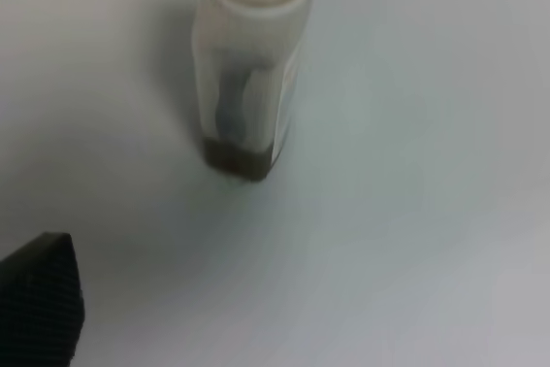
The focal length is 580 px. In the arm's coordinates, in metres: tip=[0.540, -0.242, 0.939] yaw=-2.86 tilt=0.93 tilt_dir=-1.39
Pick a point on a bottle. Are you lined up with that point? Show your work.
Bottle: at (253, 10)
Going straight down, the gripper lands: below the image
Gap right in the image: about -0.018 m
Gap up in the image: about 0.109 m
Image right, in the arm's axes = (cos(yaw), sin(yaw)) = (cos(-2.86), sin(-2.86)) = (-0.961, -0.278)
Image up, in the arm's axes = (-sin(yaw), cos(yaw)) = (0.278, -0.961)
Move = gap right * image right + gap up * image up = -0.018 * (-0.961, -0.278) + 0.109 * (0.278, -0.961) = (0.048, -0.100) m
Target = tip + move = (0.540, -0.242) + (0.048, -0.100) = (0.588, -0.342) m
Distance to move = sqrt(0.048^2 + (-0.100)^2) = 0.111 m
Lined up (within 0.02 m)? 0.111 >= 0.02, so no
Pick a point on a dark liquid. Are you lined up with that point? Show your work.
Dark liquid: at (225, 157)
Going straight down, the gripper lands: below the image
Gap right in the image: about -0.029 m
Gap up in the image: about 0.117 m
Image right, in the arm's axes = (cos(yaw), sin(yaw)) = (cos(-2.86), sin(-2.86)) = (-0.961, -0.278)
Image up, in the arm's axes = (-sin(yaw), cos(yaw)) = (0.278, -0.961)
Move = gap right * image right + gap up * image up = -0.029 * (-0.961, -0.278) + 0.117 * (0.278, -0.961) = (0.060, -0.104) m
Target = tip + move = (0.540, -0.242) + (0.060, -0.104) = (0.600, -0.346) m
Distance to move = sqrt(0.060^2 + (-0.104)^2) = 0.120 m
Lined up (within 0.02 m)? 0.120 >= 0.02, so no
